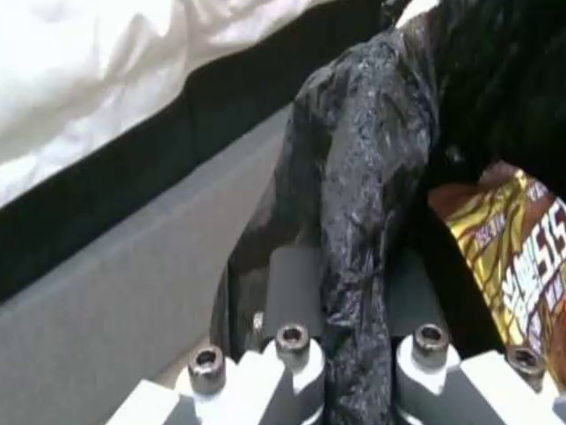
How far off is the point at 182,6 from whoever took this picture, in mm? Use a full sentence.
Relative to the camera, the point at 182,6 sits at a depth of 457mm.
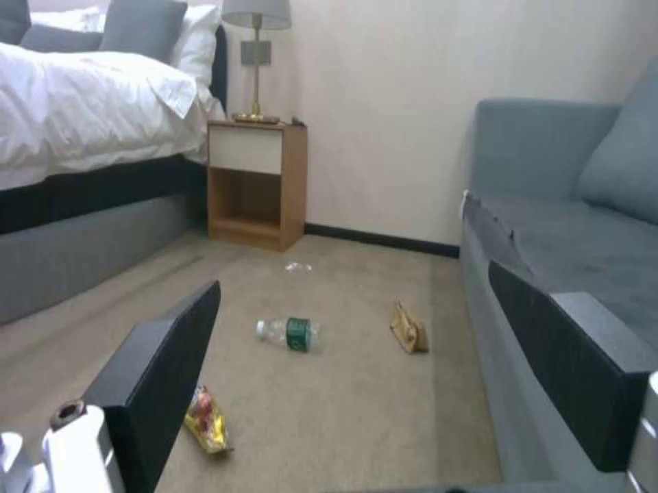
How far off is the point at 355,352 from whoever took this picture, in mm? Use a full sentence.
Relative to the camera, the point at 355,352 sits at a depth of 924mm.
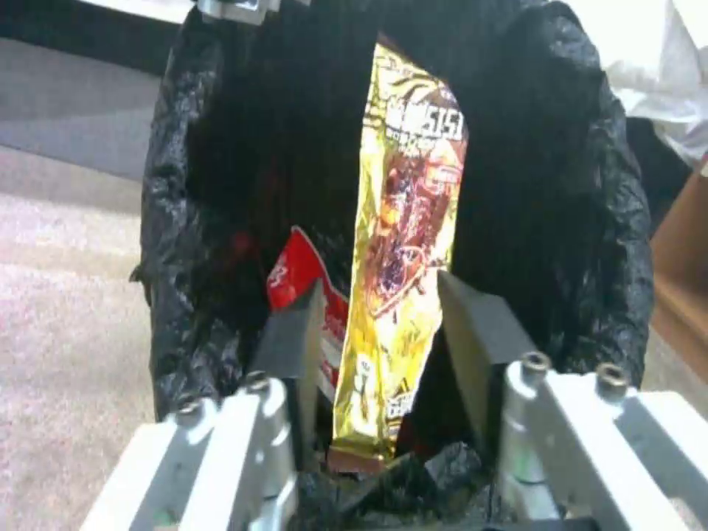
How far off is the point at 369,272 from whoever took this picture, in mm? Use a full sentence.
Relative to the camera, the point at 369,272 sits at a depth of 246mm.
